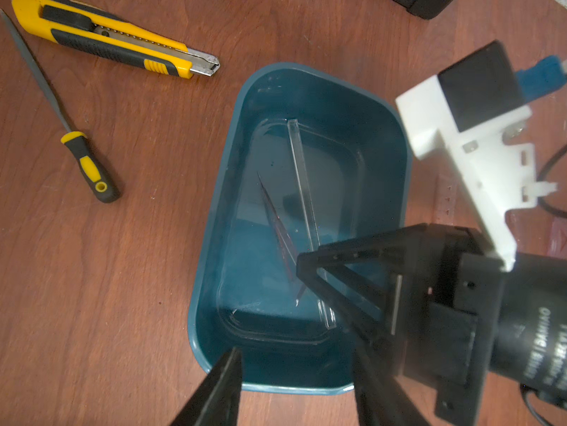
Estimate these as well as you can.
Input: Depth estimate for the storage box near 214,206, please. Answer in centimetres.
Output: 18.2 cm
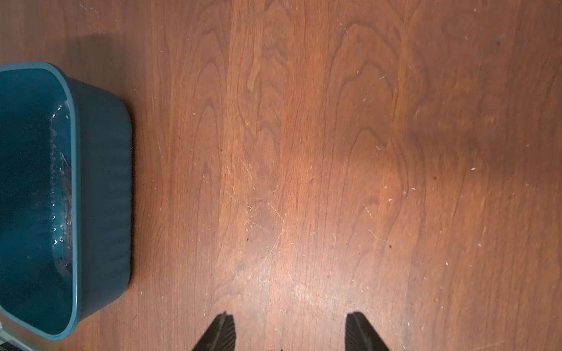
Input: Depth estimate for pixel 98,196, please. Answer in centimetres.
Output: 24.3 cm
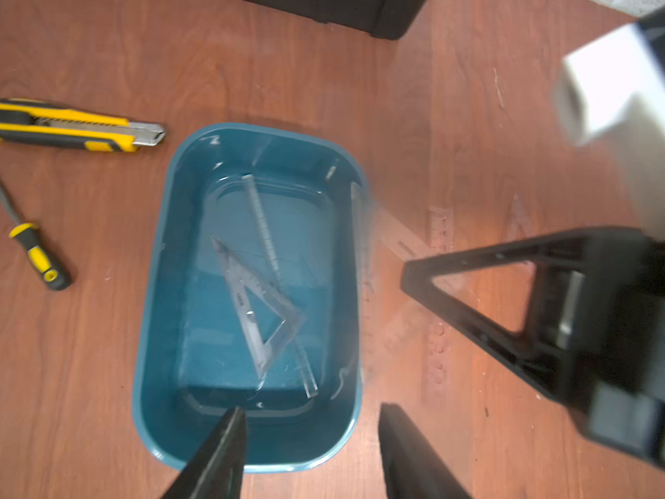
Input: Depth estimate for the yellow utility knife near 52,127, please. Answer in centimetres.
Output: 24.0 cm
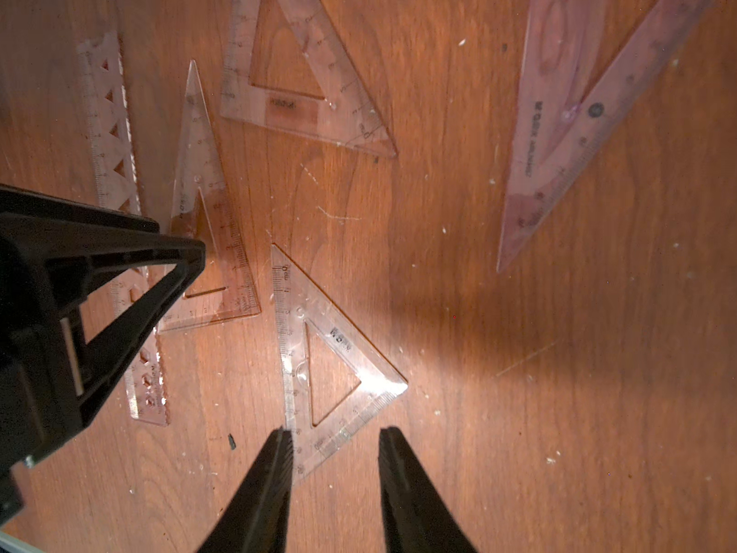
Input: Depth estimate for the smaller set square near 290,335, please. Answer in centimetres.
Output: 14.8 cm
